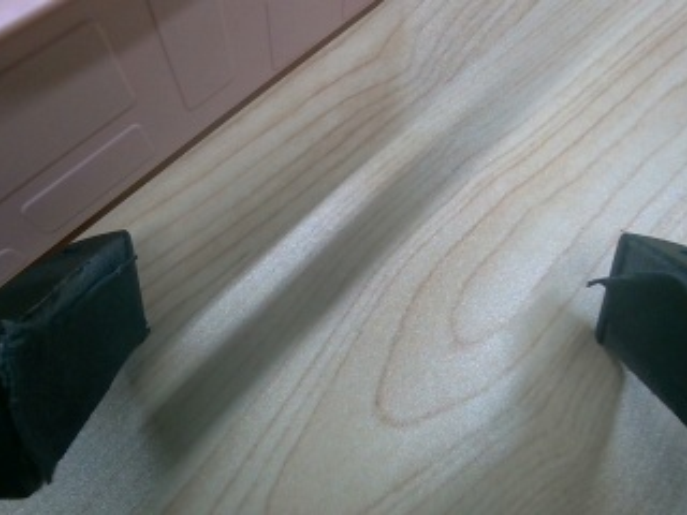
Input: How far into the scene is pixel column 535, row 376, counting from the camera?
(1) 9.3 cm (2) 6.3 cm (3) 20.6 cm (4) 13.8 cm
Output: (1) 9.3 cm
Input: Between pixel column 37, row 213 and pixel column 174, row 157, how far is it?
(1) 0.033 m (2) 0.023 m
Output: (1) 0.033 m
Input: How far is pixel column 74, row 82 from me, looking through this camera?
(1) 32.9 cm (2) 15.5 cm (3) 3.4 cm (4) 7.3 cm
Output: (4) 7.3 cm
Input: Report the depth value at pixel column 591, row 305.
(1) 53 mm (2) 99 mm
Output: (2) 99 mm
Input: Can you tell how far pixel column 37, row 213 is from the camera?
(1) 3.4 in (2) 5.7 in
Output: (1) 3.4 in
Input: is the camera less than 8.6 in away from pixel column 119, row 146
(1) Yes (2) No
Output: (1) Yes
